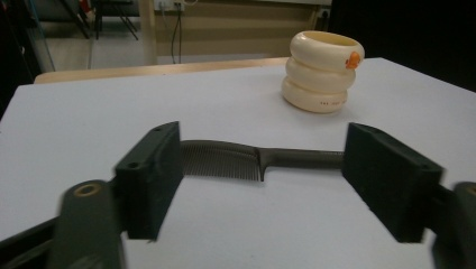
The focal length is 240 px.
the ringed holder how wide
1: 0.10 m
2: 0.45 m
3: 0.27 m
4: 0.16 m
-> 1
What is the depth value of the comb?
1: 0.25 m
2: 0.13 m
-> 1
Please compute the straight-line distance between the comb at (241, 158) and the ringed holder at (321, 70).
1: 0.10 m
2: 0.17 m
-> 2
